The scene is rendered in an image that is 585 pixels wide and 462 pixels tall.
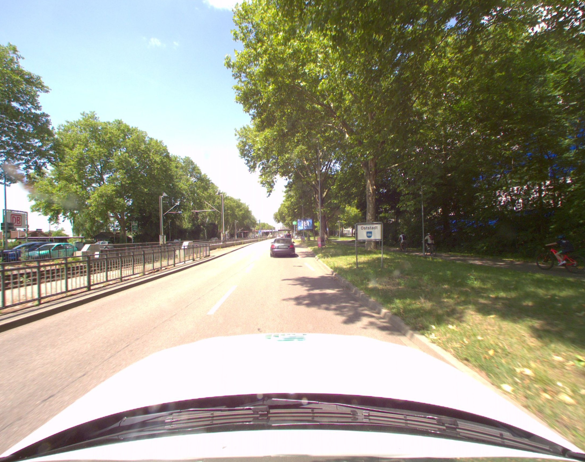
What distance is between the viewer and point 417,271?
886cm

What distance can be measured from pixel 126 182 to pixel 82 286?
126 feet

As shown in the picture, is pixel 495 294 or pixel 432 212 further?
pixel 432 212

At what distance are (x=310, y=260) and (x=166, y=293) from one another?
10919mm

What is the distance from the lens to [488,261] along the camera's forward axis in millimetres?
15768

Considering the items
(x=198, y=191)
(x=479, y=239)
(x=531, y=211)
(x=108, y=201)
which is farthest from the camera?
(x=198, y=191)

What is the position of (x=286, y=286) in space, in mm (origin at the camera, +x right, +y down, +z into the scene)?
(-204, 1704, 8121)

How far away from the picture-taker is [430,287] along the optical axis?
6.17m

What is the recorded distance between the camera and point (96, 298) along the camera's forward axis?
623cm

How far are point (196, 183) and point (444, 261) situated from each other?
61.3m

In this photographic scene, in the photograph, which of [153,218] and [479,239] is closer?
[479,239]

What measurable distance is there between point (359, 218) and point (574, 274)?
129 ft

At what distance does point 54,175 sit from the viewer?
3633 centimetres

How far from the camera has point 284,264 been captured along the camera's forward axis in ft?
47.6

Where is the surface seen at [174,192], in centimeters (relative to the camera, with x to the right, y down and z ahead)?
(-2505, -808, 5396)

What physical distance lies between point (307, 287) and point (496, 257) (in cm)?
1657

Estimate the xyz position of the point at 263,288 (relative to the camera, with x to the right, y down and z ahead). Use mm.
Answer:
(-869, 1687, 7654)

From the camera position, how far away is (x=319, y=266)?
13433 millimetres

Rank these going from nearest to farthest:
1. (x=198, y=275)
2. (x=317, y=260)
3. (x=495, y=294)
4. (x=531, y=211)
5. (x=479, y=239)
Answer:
(x=495, y=294) < (x=198, y=275) < (x=317, y=260) < (x=531, y=211) < (x=479, y=239)

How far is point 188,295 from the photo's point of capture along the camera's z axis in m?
6.79

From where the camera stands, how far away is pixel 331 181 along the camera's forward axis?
39077mm

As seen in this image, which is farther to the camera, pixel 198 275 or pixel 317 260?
pixel 317 260

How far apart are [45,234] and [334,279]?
55.2 meters
